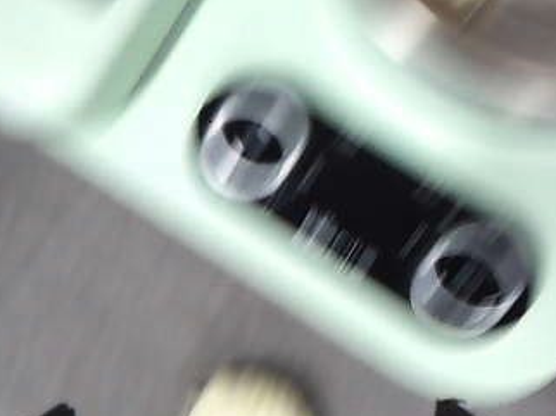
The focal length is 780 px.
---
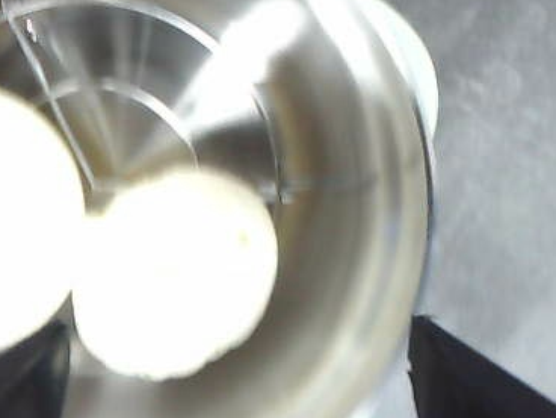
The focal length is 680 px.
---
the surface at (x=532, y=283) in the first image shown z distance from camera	27.1 centimetres
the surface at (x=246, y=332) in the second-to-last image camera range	33.8 centimetres
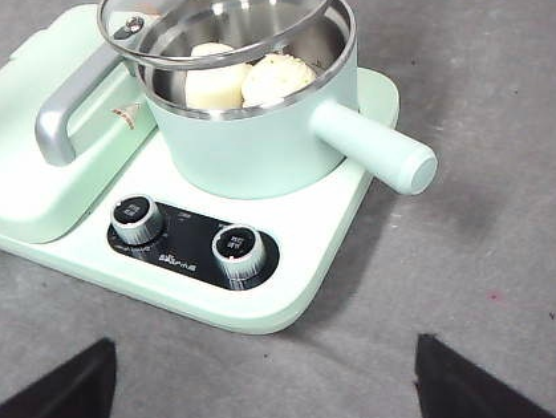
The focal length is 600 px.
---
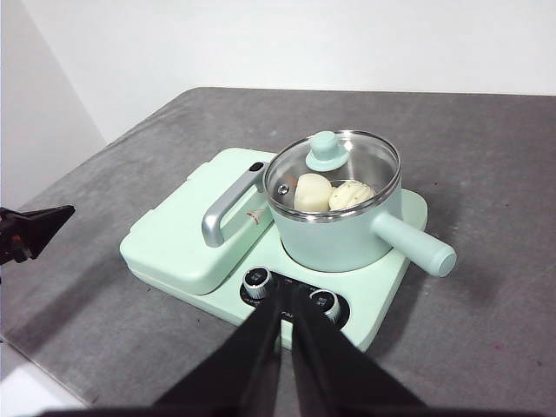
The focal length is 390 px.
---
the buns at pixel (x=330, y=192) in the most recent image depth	44.8 centimetres
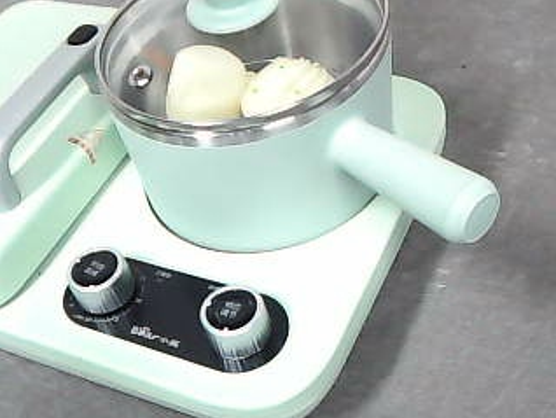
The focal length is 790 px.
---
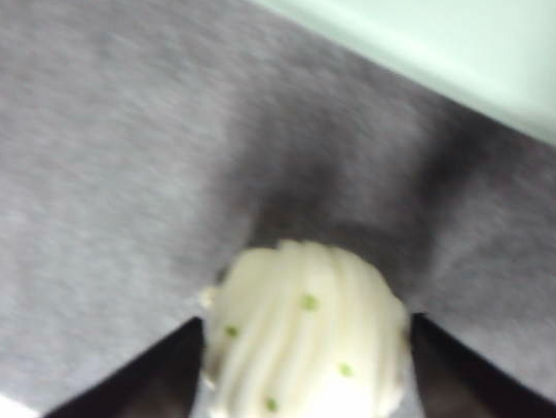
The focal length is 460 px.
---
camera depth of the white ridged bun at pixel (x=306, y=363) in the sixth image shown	9.6 centimetres
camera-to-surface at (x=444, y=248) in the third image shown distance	44.7 centimetres
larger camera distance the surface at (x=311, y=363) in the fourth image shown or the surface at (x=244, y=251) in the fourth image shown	the surface at (x=244, y=251) in the fourth image shown
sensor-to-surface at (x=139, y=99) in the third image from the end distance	136.6 centimetres
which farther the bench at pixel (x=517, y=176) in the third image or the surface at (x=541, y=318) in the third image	the bench at pixel (x=517, y=176) in the third image
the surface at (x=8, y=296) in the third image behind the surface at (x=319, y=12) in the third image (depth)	10.9 centimetres
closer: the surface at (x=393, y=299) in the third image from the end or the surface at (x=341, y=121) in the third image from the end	the surface at (x=393, y=299) in the third image from the end
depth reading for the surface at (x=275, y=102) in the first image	25.9 centimetres
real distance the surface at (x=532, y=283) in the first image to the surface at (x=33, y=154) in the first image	21.4 centimetres
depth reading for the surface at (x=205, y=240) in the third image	41.2 centimetres
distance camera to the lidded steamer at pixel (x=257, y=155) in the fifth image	38.2 centimetres
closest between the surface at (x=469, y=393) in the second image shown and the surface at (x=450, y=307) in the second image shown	the surface at (x=469, y=393) in the second image shown
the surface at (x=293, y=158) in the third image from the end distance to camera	48.1 centimetres
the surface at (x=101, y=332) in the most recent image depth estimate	14.4 centimetres
